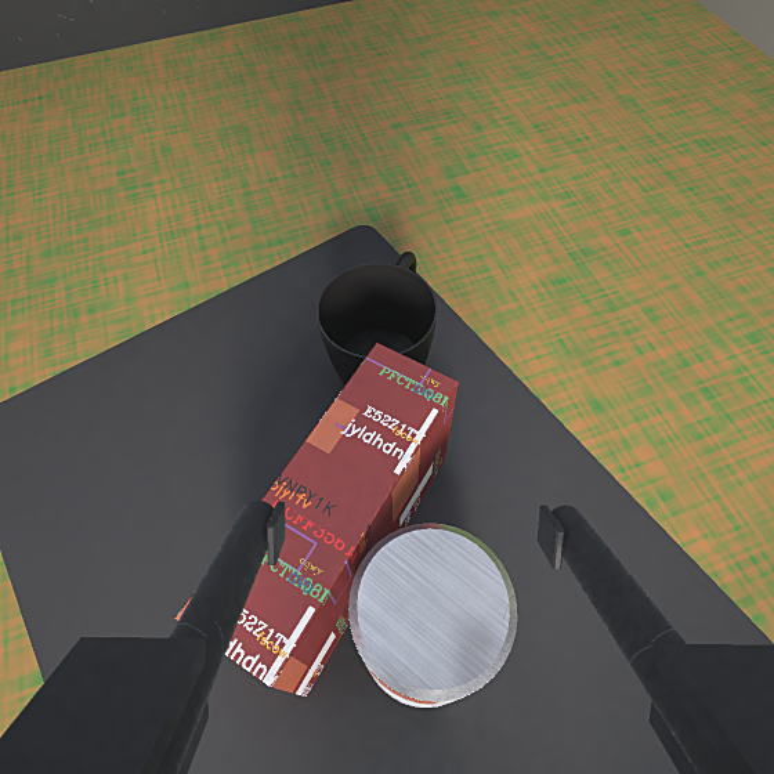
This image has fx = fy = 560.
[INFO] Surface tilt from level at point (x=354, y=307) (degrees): 83
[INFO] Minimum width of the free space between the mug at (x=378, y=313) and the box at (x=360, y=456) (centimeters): 1.4
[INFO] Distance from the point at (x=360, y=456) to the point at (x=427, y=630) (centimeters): 8.7
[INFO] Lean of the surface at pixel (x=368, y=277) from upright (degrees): 3
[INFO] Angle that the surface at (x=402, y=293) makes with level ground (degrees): 85
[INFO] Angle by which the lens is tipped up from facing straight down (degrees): 31
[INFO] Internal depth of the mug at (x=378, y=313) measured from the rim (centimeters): 6.7
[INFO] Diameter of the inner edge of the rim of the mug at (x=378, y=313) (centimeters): 7.9
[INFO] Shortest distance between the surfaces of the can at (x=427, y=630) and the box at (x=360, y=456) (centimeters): 0.5
